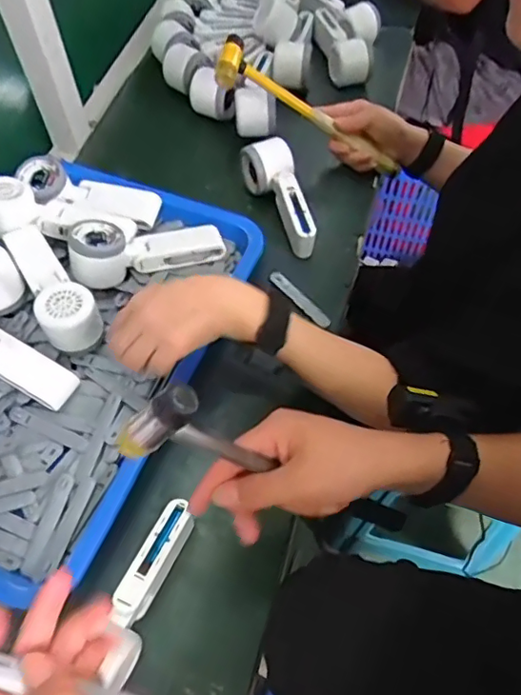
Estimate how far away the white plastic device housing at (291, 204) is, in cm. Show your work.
Edge pixels: (261, 140), (300, 259)
Physical size ≈ 15.3 cm
Size in the image = sqrt((300 - 261)^2 + (259 - 140)^2) = 125 px
Focal length ≈ 530 px
Distance from the camera = focal length * physical size / size in the image = 530 * 15.3 / 125 = 64.9 cm
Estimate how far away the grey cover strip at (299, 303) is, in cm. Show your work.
Edge pixels: (270, 273), (329, 326)
Physical size ≈ 9.1 cm
Size in the image = sqrt((329 - 270)^2 + (326 - 273)^2) = 79 px
Distance from the camera = focal length * physical size / size in the image = 530 * 9.1 / 79 = 61.1 cm
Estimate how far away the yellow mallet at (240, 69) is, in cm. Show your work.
Edge pixels: (224, 41), (391, 174)
Physical size ≈ 26.1 cm
Size in the image = sqrt((391 - 224)^2 + (174 - 41)^2) = 213 px
Distance from the camera = focal length * physical size / size in the image = 530 * 26.1 / 213 = 64.9 cm
